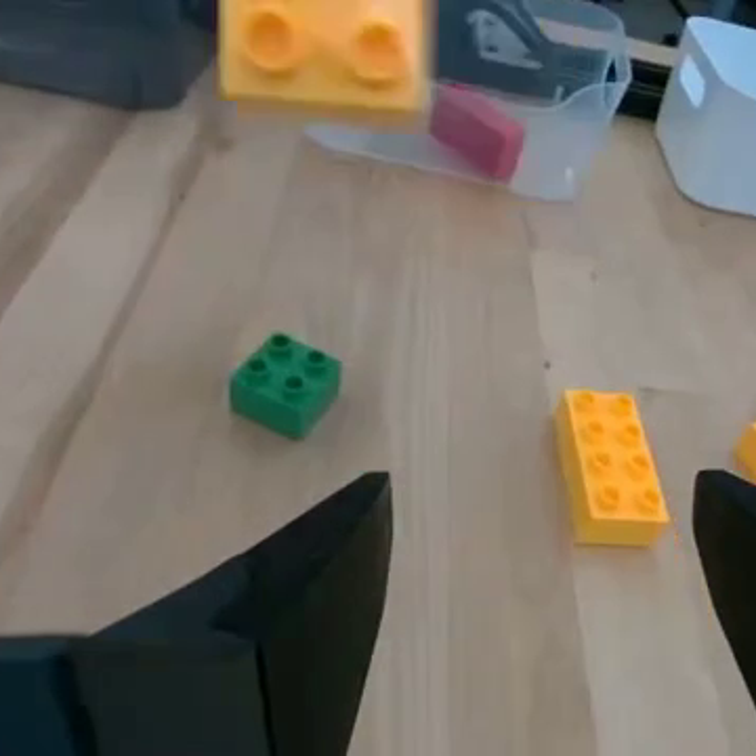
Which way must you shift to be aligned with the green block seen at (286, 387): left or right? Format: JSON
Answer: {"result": "left"}
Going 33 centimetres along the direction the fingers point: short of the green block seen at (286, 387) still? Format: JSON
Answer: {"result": false}
